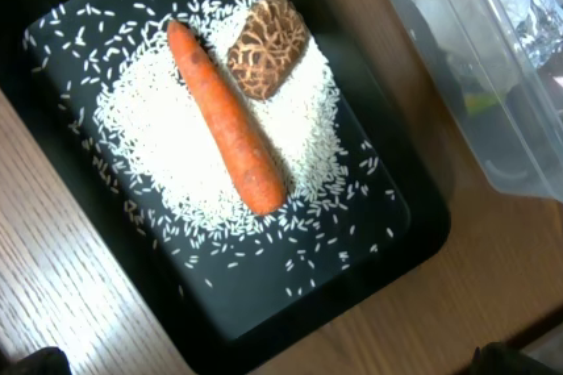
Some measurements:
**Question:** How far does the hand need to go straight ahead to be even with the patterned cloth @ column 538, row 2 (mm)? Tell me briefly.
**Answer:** This image doesn't seem to have a patterned cloth in it.

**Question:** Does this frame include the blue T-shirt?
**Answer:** no

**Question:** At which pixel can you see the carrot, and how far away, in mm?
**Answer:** column 228, row 119, 264 mm

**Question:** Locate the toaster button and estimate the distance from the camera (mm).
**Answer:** I don't see the toaster button anywhere in the frame.

